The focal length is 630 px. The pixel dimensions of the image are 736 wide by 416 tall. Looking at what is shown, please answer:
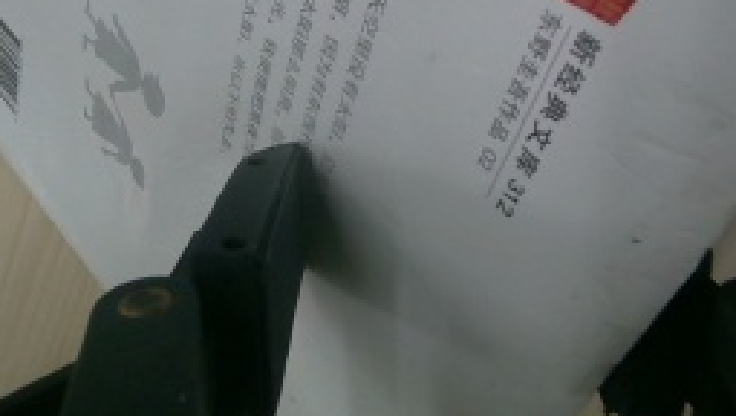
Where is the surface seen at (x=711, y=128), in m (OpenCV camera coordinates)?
(0.035, -0.008, 0.063)

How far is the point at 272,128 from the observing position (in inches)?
4.33

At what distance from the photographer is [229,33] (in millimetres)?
112

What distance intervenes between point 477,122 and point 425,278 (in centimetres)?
2.5

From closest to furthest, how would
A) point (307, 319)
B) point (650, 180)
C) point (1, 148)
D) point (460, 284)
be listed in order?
point (650, 180) < point (460, 284) < point (307, 319) < point (1, 148)

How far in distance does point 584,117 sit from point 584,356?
0.097 ft

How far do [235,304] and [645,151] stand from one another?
0.049m

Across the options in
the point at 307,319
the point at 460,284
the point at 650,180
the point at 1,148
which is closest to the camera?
the point at 650,180

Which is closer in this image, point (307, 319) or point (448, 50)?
point (448, 50)

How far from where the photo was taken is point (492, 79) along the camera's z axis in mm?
76

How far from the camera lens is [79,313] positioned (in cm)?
23.4

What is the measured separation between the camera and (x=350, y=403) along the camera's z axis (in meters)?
0.116

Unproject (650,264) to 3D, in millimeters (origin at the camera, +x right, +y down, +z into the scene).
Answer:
(31, 6, 70)

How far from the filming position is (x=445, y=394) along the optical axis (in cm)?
9.5

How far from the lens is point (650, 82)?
65mm

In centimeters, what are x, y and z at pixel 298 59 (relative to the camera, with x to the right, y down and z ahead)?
(-1.1, -2.3, 9.7)

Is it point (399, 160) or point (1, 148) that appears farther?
point (1, 148)

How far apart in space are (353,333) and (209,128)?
0.055 m

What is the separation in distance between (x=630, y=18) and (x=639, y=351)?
1.53 inches

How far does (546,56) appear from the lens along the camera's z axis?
0.233 ft

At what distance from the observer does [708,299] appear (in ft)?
0.245

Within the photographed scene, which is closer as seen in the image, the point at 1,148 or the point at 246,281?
the point at 246,281

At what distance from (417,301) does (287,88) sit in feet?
0.132
